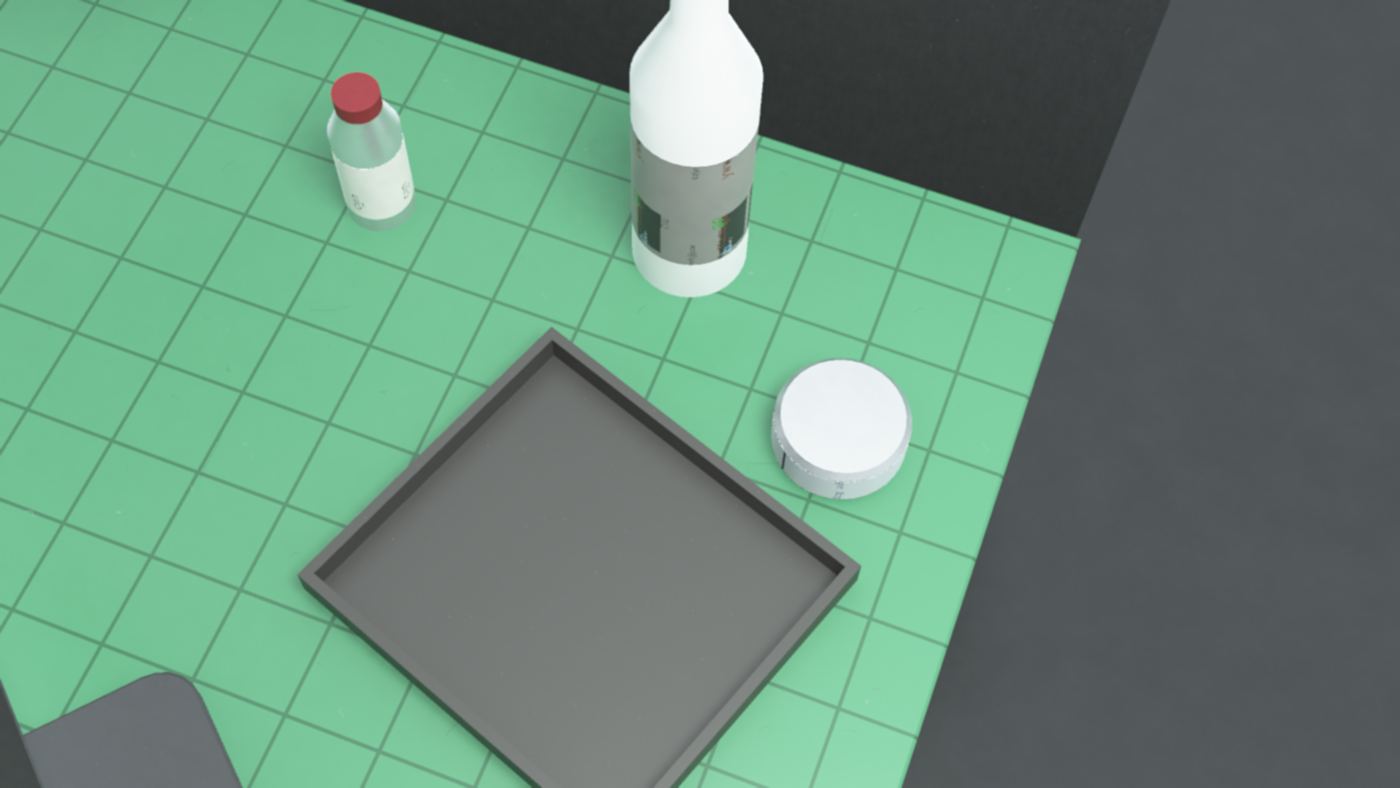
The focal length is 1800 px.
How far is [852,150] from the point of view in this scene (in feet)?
5.499

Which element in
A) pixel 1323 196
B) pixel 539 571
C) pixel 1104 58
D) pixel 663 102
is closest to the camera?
pixel 663 102

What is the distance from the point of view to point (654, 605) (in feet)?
3.520

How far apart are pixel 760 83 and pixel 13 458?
1.688ft

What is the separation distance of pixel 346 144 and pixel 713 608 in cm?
36.5

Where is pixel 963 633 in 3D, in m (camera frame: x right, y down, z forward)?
(0.299, 0.272, 2.036)

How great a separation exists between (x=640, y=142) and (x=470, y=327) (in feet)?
0.622

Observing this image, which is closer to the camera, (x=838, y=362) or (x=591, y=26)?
(x=838, y=362)

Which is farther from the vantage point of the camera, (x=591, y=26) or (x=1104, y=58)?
(x=591, y=26)

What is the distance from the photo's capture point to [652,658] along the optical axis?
1.058 metres

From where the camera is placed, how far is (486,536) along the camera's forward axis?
1.090 metres

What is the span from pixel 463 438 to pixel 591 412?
0.082m

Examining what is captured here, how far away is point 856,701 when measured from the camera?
41.43 inches

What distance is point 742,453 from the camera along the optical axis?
1.124 meters

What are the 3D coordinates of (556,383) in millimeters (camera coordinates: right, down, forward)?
(-91, -7, 1140)

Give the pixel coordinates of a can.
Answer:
(841, 428)

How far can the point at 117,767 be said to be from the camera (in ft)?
3.322

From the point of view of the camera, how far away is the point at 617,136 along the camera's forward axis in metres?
1.232
